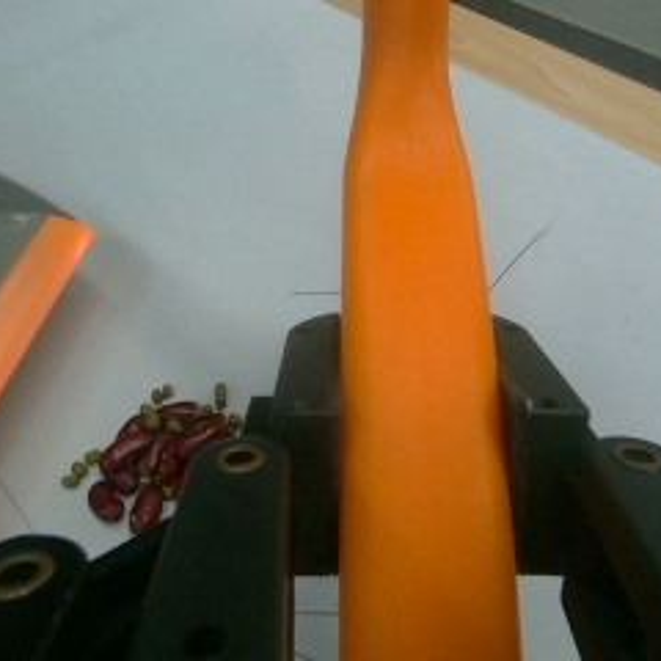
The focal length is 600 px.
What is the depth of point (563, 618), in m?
0.17
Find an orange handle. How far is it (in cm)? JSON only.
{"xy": [428, 563], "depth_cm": 7.3}
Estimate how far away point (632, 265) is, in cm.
24.8
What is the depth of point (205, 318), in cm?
22.7
